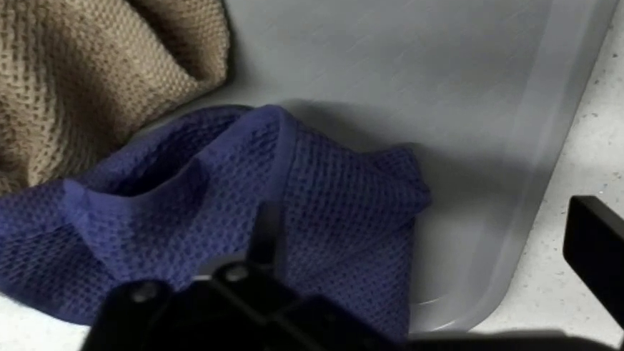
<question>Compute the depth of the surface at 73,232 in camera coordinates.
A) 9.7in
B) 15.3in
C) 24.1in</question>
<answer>A</answer>
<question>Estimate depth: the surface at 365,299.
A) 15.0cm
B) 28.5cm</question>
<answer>B</answer>
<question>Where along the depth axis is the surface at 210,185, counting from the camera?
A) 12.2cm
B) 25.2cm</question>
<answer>B</answer>
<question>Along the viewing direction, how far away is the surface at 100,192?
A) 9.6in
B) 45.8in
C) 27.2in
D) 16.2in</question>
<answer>A</answer>
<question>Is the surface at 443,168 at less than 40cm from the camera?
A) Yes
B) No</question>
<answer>A</answer>
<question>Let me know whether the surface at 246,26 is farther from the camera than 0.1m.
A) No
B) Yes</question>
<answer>B</answer>
